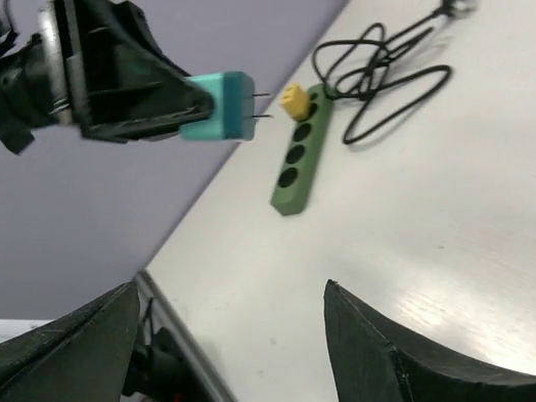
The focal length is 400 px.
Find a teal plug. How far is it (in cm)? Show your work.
Position in the image: (231, 122)
Edge pixels: (217, 74), (217, 140)
Size in pixels = 140 - 74 = 66 px
Real size: about 3.9 cm
Depth = focal length * real size / size in pixels = 400 * 3.9 / 66 = 23.6 cm
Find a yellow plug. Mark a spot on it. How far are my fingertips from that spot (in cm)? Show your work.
Where the fingertips would meet: at (228, 293), depth: about 14.9 cm
Yellow plug: at (295, 101), depth: about 63.2 cm
Ahead = object depth - fingertip depth = 63.2 - 14.9 = 48.3 cm
Right of the fingertips: about 8.7 cm
Down from the fingertips: about -24.1 cm
Straight-line distance = sqrt(ahead^2 + right^2 + down^2) = sqrt(48.3^2 + 8.7^2 + (-24.1)^2) = 54.7 cm
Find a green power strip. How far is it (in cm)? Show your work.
Position in the image: (293, 188)
Edge pixels: (290, 145), (320, 155)
Size in pixels = sqrt((320 - 290)^2 + (155 - 145)^2) = 32 px
Real size: about 5.0 cm
Depth = focal length * real size / size in pixels = 400 * 5.0 / 32 = 62.5 cm
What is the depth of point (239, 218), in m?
0.683
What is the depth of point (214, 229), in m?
0.718
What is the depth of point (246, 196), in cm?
70.4
